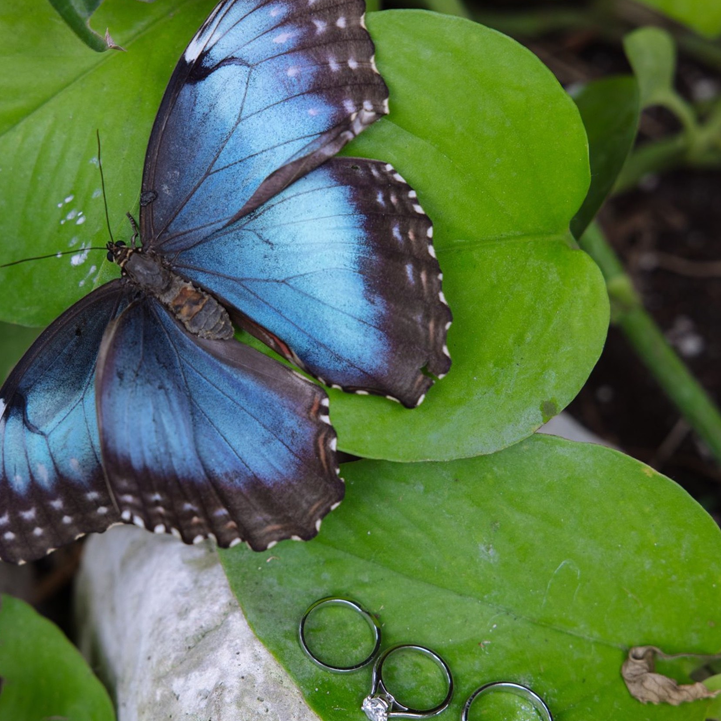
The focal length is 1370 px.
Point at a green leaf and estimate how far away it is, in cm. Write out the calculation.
Location: (484, 236)
Endpoints: (477, 25), (492, 448)
Apparent size = √((492 − 477)² + (448 − 25)²) = 423 px
Physical size ≈ 8.9 cm
Depth = focal length × physical size ÷ apparent size = 1370 × 8.9 ÷ 423 = 28.8 cm
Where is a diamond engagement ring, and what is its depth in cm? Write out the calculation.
Location: (390, 702)
Endpoints: (364, 713), (447, 665)
Apparent size = √((447 − 364)² + (713 − 665)²) = 96 px
Physical size ≈ 1.9 cm
Depth = focal length × physical size ÷ apparent size = 1370 × 1.9 ÷ 96 = 27.1 cm
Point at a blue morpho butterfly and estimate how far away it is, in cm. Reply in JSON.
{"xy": [214, 272], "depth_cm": 30.2}
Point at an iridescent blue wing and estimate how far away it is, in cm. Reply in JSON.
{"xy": [261, 94], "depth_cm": 29.1}
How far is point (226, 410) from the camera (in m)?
0.29
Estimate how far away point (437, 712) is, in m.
0.28
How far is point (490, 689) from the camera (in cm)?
28.3
